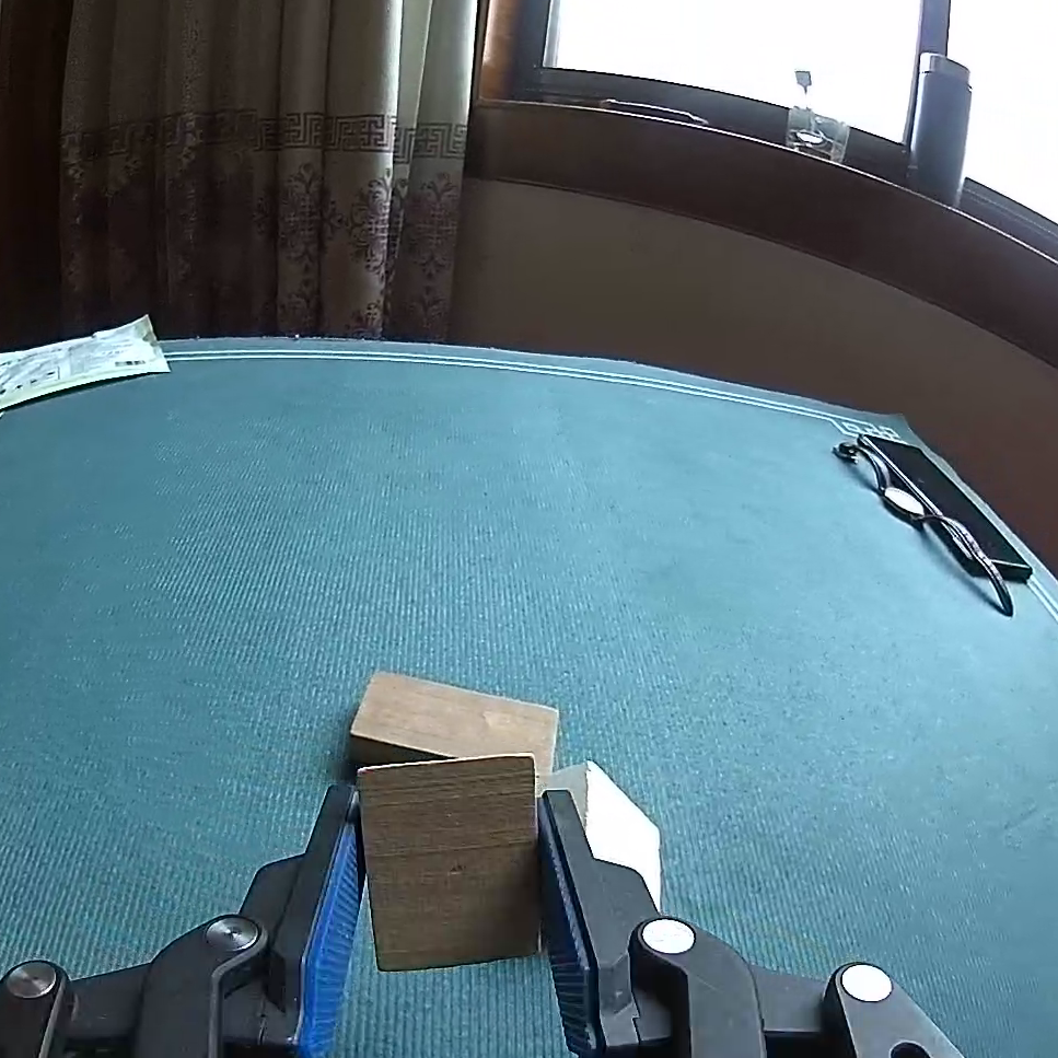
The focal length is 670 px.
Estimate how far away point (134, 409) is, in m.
0.364
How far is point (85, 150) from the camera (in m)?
0.666
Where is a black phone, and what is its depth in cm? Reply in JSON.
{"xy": [926, 479], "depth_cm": 39.5}
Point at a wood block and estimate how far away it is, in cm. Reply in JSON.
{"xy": [403, 721], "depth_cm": 19.5}
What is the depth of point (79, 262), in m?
0.768
